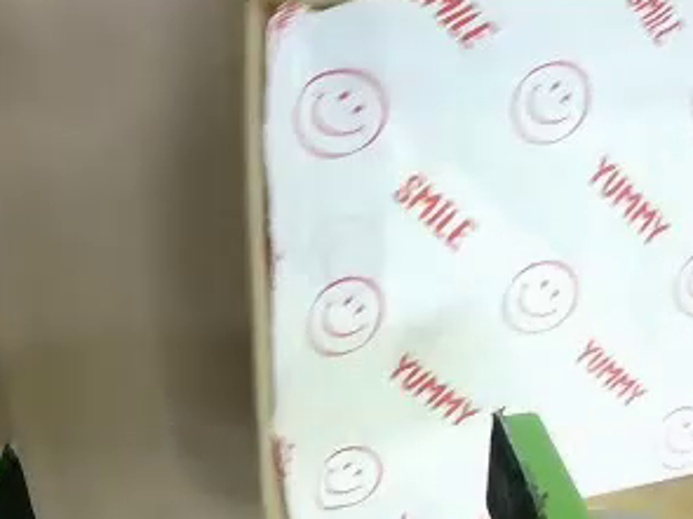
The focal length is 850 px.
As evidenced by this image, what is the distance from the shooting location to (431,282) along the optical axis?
0.186 m

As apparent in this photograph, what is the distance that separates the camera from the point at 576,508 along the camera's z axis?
0.379 ft

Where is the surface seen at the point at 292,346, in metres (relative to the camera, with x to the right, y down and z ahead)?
(-0.012, 0.019, 0.185)

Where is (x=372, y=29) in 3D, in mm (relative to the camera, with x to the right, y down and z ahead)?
(5, -45, 162)

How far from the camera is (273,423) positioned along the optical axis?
183 mm

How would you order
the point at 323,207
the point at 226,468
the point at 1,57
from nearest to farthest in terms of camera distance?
the point at 1,57 < the point at 323,207 < the point at 226,468

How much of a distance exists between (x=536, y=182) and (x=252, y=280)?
2.55 inches

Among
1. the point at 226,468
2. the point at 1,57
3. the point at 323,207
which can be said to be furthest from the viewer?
the point at 226,468

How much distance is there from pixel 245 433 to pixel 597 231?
0.092 metres

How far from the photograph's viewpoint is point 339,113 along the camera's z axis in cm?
16.7

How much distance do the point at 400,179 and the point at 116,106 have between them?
0.196 ft

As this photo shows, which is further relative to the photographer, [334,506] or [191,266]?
[334,506]

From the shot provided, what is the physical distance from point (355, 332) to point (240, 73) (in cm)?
6.2

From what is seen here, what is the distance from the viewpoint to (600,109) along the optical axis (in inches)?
7.04

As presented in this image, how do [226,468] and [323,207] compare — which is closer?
[323,207]

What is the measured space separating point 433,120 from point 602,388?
84mm

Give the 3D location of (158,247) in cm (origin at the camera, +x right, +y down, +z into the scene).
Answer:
(-3.8, -0.2, 17.2)

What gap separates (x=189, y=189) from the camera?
6.64 inches

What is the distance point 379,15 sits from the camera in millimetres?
161

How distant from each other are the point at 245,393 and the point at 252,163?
2.36 inches

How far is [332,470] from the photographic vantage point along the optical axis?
20.0cm

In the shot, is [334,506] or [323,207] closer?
[323,207]

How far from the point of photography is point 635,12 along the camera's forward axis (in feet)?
0.556
